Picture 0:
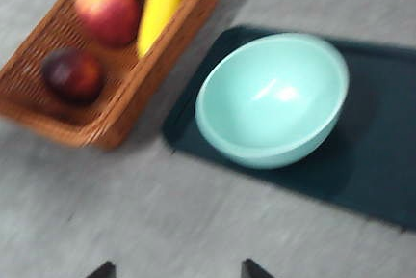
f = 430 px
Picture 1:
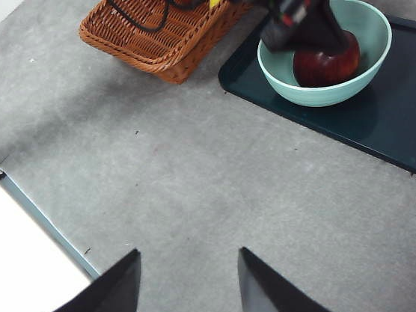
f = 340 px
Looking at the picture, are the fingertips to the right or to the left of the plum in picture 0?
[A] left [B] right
[B]
